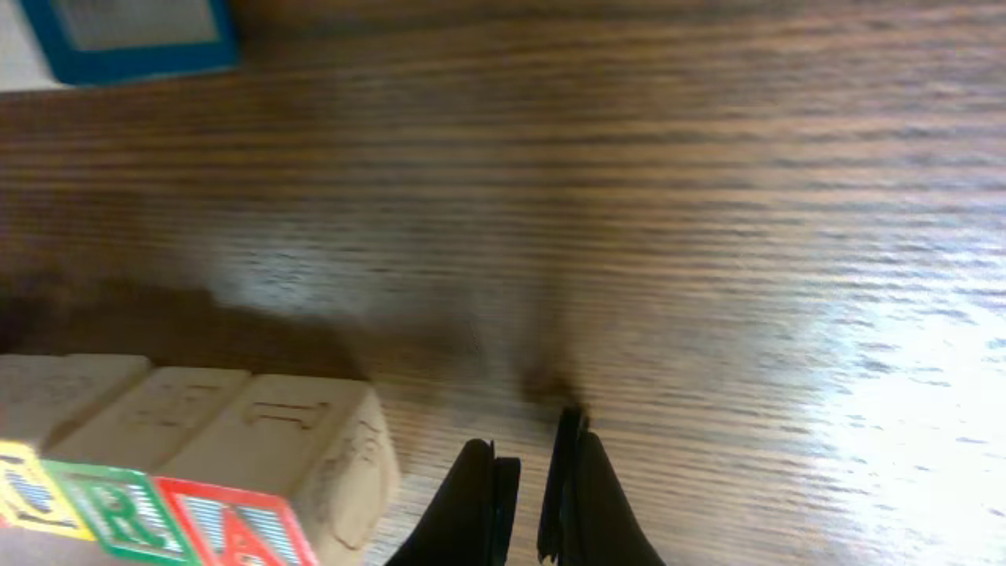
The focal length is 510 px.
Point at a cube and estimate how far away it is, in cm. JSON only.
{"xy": [277, 486], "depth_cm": 8.7}
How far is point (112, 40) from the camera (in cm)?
6.2
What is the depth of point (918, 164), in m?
0.064
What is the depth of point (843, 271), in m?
0.072
